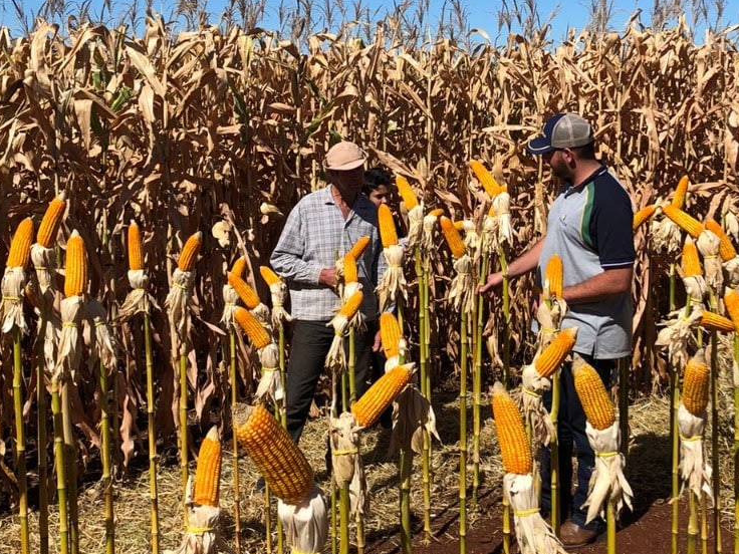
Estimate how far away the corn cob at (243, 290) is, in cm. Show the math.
Opposite edges: (233, 265), (254, 311)
Physical span ≈ 17.8 cm
Span in the image = √((254 - 233)² + (311 - 265)²) = 51 px
Focal length ≈ 890 px
Distance = focal length × physical span / span in the image = 890 × 17.8 / 51 = 310.6 cm
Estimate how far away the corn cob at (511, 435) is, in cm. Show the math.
Opposite edges: (500, 385), (516, 475)
Physical span ≈ 18.0 cm
Span in the image = √((516 - 500)² + (475 - 385)²) = 91 px
Distance = focal length × physical span / span in the image = 890 × 18.0 / 91 = 176.0 cm
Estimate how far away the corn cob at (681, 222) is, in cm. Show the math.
Opposite edges: (663, 205), (701, 234)
Physical span ≈ 19.5 cm
Span in the image = √((701 - 663)² + (234 - 205)²) = 48 px
Distance = focal length × physical span / span in the image = 890 × 19.5 / 48 = 361.6 cm
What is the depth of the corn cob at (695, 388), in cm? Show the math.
Opposite edges: (699, 350), (695, 416)
Physical span ≈ 18.2 cm
Span in the image = √((699 - 695)² + (416 - 350)²) = 66 px
Distance = focal length × physical span / span in the image = 890 × 18.2 / 66 = 245.4 cm
